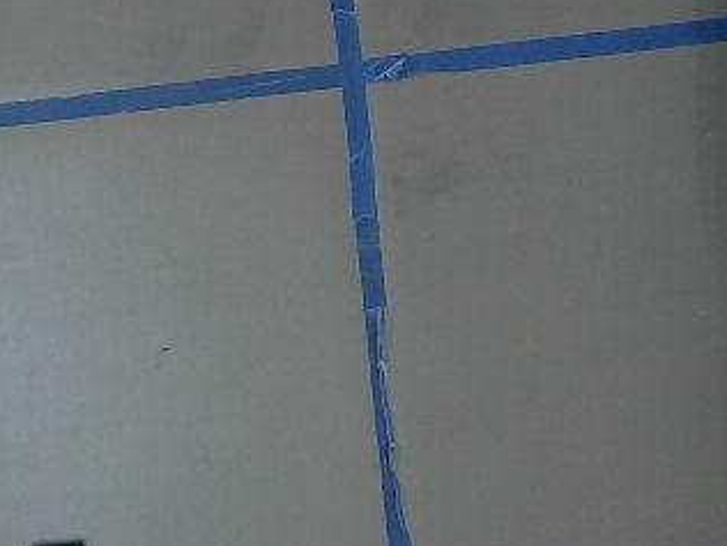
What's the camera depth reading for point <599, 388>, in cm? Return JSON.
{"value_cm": 48.4}
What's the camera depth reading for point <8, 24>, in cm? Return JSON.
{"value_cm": 44.0}
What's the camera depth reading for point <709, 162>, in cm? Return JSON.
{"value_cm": 46.3}
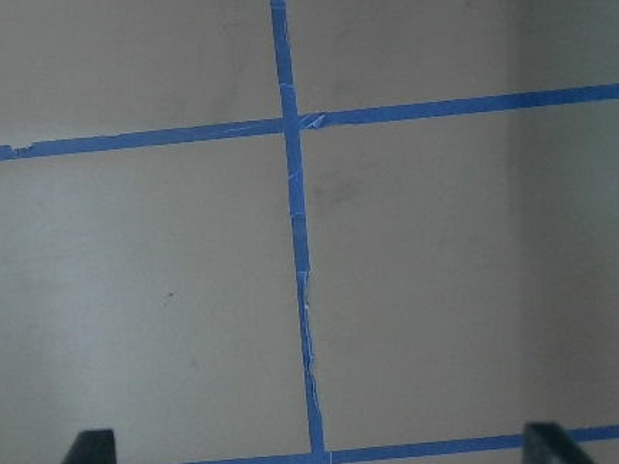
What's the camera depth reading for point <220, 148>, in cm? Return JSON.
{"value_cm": 45.1}
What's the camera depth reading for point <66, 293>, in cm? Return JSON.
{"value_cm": 46.4}
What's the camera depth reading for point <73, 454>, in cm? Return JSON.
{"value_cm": 13.3}
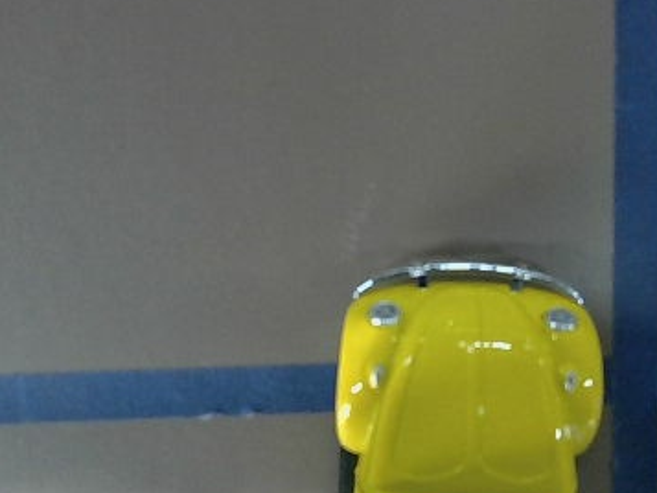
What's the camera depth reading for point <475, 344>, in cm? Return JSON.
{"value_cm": 14.4}
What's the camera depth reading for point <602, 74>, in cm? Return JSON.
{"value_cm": 16.1}
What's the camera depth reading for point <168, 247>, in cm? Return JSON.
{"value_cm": 17.0}
